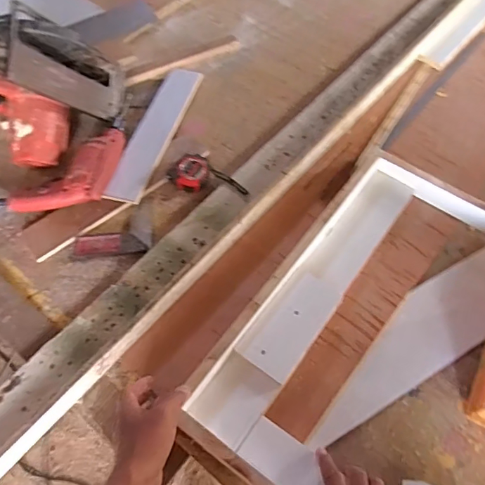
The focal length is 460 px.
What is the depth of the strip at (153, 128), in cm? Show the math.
Edges: (187, 70), (118, 201)
True size: about 29.6 cm
Apparent size = sqrt((187 - 118)^2 + (201 - 70)^2) = 148 px
Distance = focal length * true size / apparent size = 460 * 29.6 / 148 = 92.0 cm
